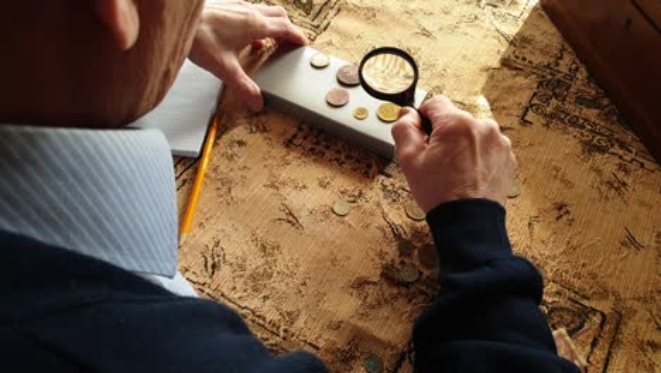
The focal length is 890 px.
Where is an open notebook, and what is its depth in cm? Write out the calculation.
Location: (185, 110)
Endpoints: (170, 147), (204, 71)
Span in the image = √((204 - 170)² + (147 - 71)²) = 83 px
True span ≈ 8.7 cm
Depth = focal length × true span / span in the image = 890 × 8.7 / 83 = 93.3 cm
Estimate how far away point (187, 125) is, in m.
0.911
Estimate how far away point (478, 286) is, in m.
0.741
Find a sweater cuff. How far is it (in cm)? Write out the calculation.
Location: (469, 233)
Endpoints: (431, 232), (506, 235)
Span in the image = √((506 - 431)² + (235 - 232)²) = 75 px
True span ≈ 6.6 cm
Depth = focal length × true span / span in the image = 890 × 6.6 / 75 = 78.3 cm
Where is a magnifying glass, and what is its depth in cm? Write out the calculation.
Location: (391, 78)
Endpoints: (369, 52), (431, 130)
Span in the image = √((431 - 369)² + (130 - 52)²) = 100 px
True span ≈ 10.5 cm
Depth = focal length × true span / span in the image = 890 × 10.5 / 100 = 93.5 cm
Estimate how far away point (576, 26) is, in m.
1.008
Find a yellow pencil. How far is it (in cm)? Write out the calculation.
Location: (199, 178)
Endpoints: (180, 245), (218, 115)
Span in the image = √((218 - 180)² + (245 - 115)²) = 135 px
True span ≈ 13.0 cm
Depth = focal length × true span / span in the image = 890 × 13.0 / 135 = 85.7 cm
